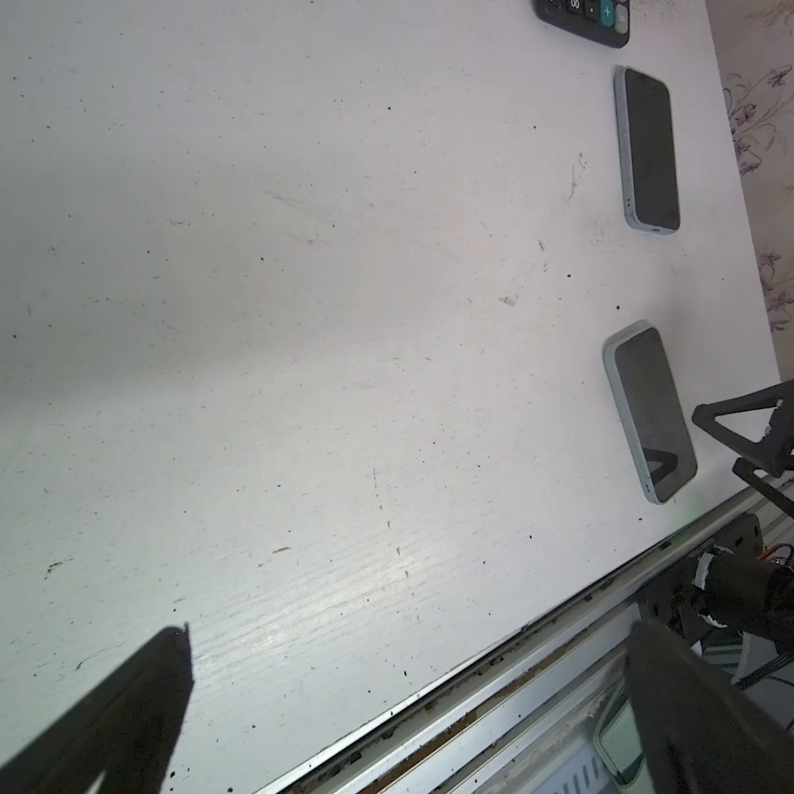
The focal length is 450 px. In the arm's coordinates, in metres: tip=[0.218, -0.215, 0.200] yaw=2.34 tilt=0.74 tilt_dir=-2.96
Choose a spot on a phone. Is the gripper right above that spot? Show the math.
Phone: at (636, 362)
Where the gripper would land: (261, 529)
Gap right in the image ≈ 0.328 m
Gap up in the image ≈ 0.118 m
Image right, in the arm's axes = (cos(yaw), sin(yaw)) = (cos(2.34), sin(2.34)) = (-0.696, 0.718)
Image up, in the arm's axes = (-sin(yaw), cos(yaw)) = (-0.718, -0.696)
Move = gap right * image right + gap up * image up = 0.328 * (-0.696, 0.718) + 0.118 * (-0.718, -0.696) = (-0.313, 0.153) m
New position = tip + move = (0.218, -0.215) + (-0.313, 0.153) = (-0.095, -0.062) m
Distance to move = sqrt((-0.313)^2 + 0.153^2) = 0.348 m
Lined up (within 0.02 m)? 0.348 >= 0.02, so no
